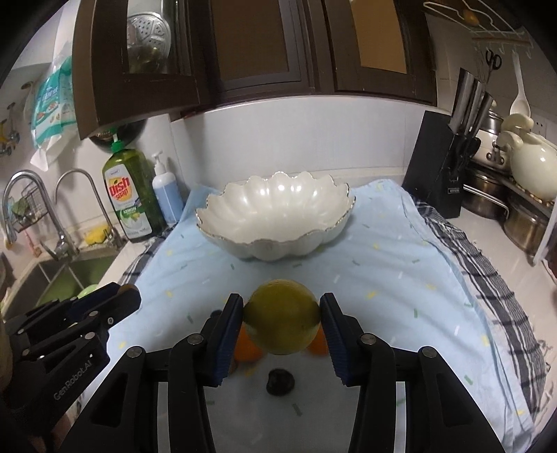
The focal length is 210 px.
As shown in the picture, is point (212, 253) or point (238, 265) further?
point (212, 253)

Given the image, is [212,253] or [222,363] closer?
[222,363]

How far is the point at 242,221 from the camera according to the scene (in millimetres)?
447

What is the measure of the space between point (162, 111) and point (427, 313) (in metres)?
0.51

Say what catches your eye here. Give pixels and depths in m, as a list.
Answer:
- larger yellow-green citrus fruit (282, 321): 0.104 m
- white scalloped bowl (275, 249): 0.285 m
- dark fruit (280, 382): 0.168 m

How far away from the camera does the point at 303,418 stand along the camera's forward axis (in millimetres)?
146

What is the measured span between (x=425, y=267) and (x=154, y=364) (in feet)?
1.14

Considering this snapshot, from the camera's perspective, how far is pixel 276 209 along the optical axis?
47.3cm

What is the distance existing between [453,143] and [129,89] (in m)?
0.56

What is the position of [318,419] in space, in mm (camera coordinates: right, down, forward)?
(34, 164, 143)

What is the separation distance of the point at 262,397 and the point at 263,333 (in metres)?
0.12

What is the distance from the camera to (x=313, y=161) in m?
0.50

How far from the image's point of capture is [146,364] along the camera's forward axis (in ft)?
0.20

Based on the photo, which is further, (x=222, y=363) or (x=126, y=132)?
(x=126, y=132)

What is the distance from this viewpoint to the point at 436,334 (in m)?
0.19

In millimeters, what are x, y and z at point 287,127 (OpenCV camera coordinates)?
(14, -260, 450)

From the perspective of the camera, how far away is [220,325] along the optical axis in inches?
3.53

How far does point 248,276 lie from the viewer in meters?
0.32
